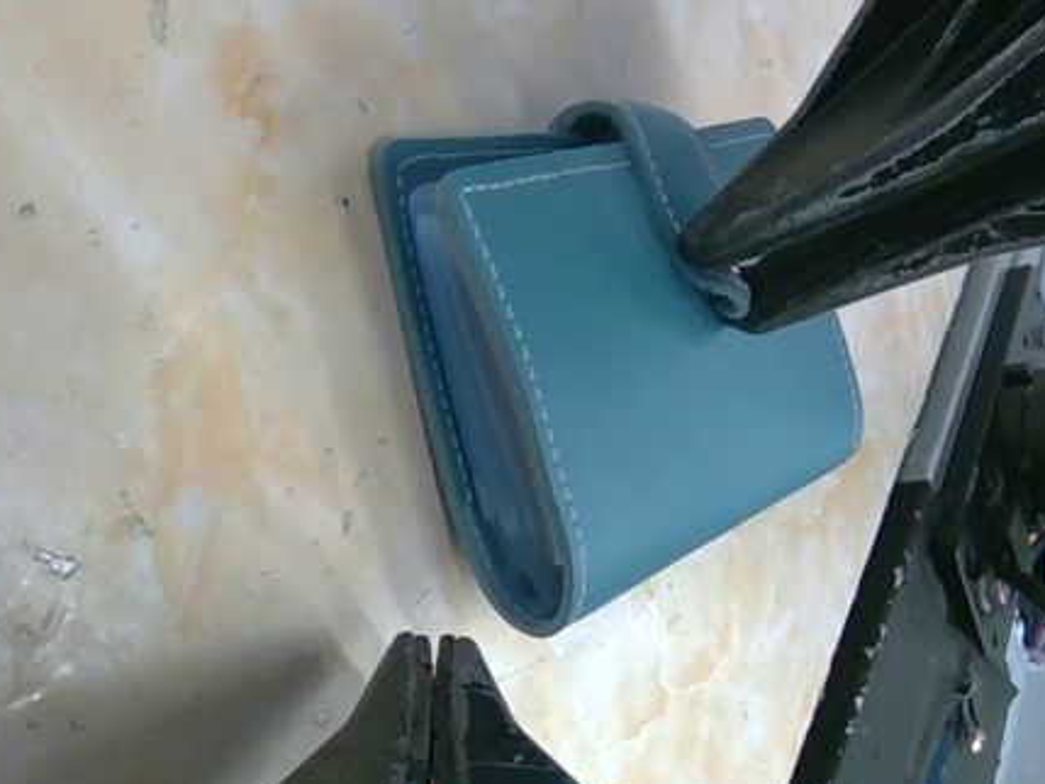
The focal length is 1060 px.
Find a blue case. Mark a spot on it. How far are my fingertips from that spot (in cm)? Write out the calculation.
Where the fingertips would meet: at (433, 663), depth ≈ 14.9 cm
Blue case: at (627, 422), depth ≈ 16.4 cm
Ahead = object depth − fingertip depth = 16.4 − 14.9 = 1.5 cm
Right of the fingertips ≈ 3.0 cm
Down from the fingertips ≈ -3.5 cm
Straight-line distance = √(ahead² + right² + down²) = √(1.5² + 3.0² + (-3.5)²) = 4.8 cm
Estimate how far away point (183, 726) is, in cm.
13.2
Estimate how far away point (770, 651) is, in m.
0.266
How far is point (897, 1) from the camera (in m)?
0.166
